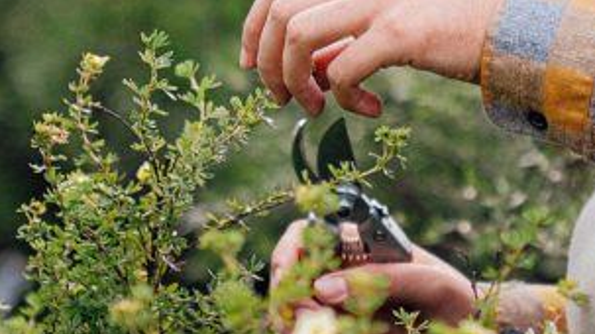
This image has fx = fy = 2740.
How far into the scene is the pruning shear located at 354,205, counting from the camera?
A: 712 cm
B: 163 cm
C: 78 cm
D: 341 cm
B: 163 cm

I'm wondering how far the pruning shear located at 354,205 is from the shirt cuff located at 548,59.
A: 9 cm
B: 4 cm
C: 2 cm
D: 19 cm
D: 19 cm

